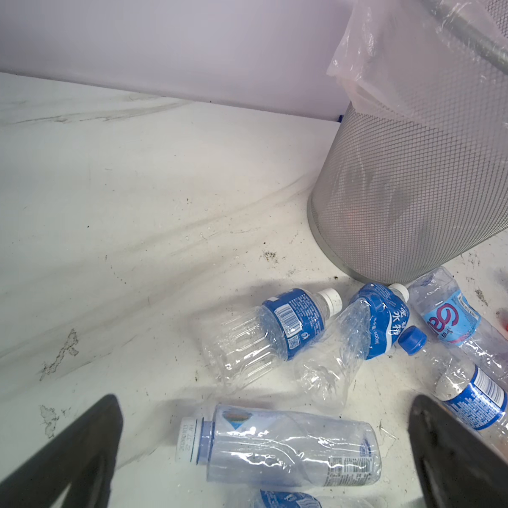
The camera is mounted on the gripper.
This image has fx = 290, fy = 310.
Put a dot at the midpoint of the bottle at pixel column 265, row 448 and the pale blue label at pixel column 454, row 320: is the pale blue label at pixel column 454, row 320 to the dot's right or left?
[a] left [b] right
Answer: b
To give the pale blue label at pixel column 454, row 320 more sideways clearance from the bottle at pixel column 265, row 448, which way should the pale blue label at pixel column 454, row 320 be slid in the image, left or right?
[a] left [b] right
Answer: b
